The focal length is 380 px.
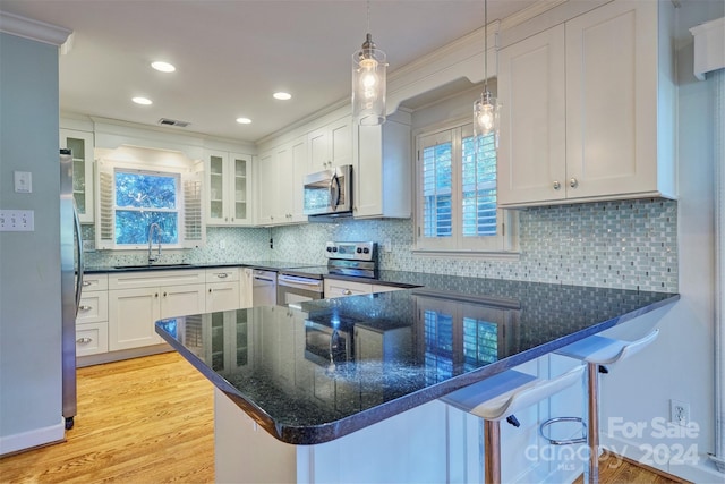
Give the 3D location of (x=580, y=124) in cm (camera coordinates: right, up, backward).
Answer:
(106, 58, -187)

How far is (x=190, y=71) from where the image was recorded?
282cm

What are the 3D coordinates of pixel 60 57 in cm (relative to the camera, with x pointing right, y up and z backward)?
(-202, 123, -256)

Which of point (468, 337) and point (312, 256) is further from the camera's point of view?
point (312, 256)

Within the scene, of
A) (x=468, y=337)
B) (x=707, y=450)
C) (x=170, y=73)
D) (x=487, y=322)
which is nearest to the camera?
(x=468, y=337)

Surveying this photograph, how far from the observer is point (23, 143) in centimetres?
216

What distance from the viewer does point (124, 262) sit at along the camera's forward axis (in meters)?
4.21

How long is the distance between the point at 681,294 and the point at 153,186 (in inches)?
191

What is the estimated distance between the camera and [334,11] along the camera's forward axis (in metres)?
2.09

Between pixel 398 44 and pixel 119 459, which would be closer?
pixel 119 459

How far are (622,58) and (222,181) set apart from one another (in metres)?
4.14

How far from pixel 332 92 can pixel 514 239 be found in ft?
6.31

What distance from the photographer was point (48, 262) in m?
2.23

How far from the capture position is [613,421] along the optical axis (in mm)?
2100

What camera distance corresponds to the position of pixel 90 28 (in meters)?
2.25

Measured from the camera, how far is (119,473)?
1.90 metres

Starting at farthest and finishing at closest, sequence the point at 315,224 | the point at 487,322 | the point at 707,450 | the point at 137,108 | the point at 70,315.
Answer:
the point at 315,224
the point at 137,108
the point at 70,315
the point at 707,450
the point at 487,322

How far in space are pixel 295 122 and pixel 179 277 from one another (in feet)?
6.66

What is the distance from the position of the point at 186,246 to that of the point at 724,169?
15.1 feet

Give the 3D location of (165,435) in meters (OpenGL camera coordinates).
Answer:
(-1.15, -1.14, -2.25)

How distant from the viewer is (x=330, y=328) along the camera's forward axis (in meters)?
1.18

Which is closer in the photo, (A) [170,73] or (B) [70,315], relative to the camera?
(B) [70,315]

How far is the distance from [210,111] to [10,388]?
2.65m
